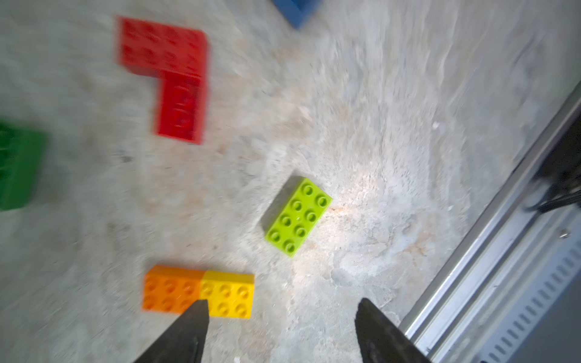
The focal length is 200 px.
How far are the yellow brick at (227, 294) and the lime brick at (297, 216) from each other? (in cm)
Answer:
9.0
How much is the width of the lime brick at (297, 216)? (in cm)
Answer:
3.5
I'm wondering how far the red lego at (176, 63) is from the orange brick at (171, 290). (in cm)
Answer:
17.3
Tell me how wide the orange brick at (171, 290) is. (in cm)
Answer:
4.7
How long is the lime brick at (297, 216), measured along its longest visible side? (in cm)
Answer:
6.6
Depth reading at the lime brick at (297, 216)? (in cm)
Answer:
19.1
